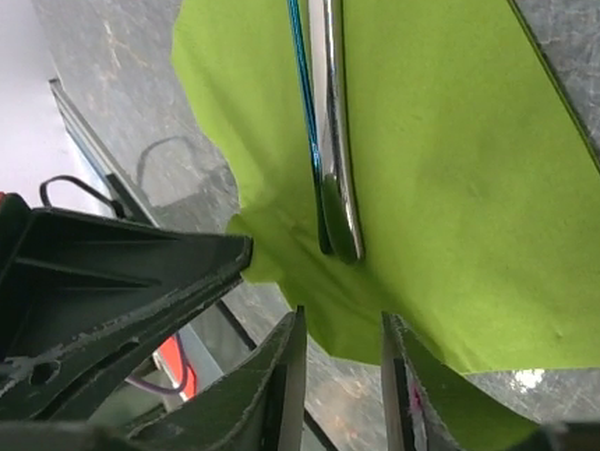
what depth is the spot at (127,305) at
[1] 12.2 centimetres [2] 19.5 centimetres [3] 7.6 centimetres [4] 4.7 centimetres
2
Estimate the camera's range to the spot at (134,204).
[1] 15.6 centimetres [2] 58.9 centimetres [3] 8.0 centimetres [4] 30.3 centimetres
2
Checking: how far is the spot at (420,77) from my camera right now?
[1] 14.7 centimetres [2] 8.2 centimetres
1
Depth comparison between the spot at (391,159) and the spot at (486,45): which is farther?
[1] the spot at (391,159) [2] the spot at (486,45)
1
